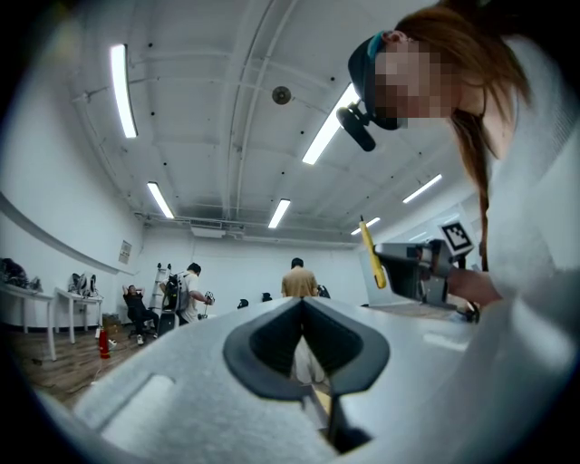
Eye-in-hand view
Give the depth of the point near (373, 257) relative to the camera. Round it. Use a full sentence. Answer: The point near (373, 257) has a depth from the camera of 0.2 metres.
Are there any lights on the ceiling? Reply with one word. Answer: Yes
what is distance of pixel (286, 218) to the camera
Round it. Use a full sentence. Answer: Relative to the camera, pixel (286, 218) sits at a depth of 4.5 metres.
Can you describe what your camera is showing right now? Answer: I see a fisheye view past dark gripper jaws of a white-walled room, with a long-haired person in a cap leaning in on the right while holding a device, and other people in the background.
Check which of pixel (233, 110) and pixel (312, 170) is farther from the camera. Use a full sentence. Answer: Between pixel (233, 110) and pixel (312, 170), the more distant from the lens is pixel (312, 170).
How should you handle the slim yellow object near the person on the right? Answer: Wait until the person has moved clear, then grip it gently around its middle.
